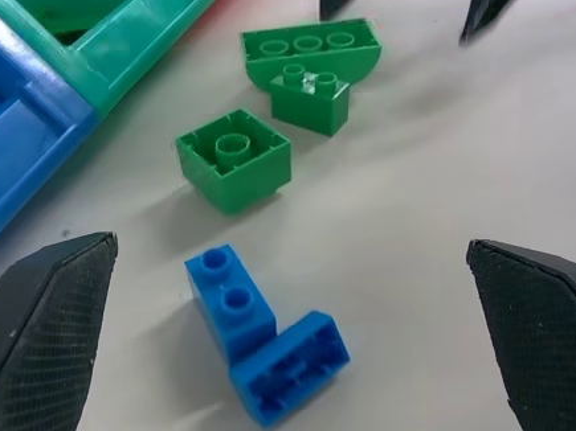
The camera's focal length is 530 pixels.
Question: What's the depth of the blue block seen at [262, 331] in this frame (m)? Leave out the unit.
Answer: 0.141

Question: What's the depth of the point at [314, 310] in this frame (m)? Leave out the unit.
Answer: 0.158

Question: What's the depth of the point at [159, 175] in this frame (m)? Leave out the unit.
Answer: 0.214

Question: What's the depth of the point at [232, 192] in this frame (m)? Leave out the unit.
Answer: 0.186

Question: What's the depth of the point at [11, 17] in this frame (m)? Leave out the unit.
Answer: 0.181

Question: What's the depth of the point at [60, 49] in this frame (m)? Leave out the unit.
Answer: 0.192

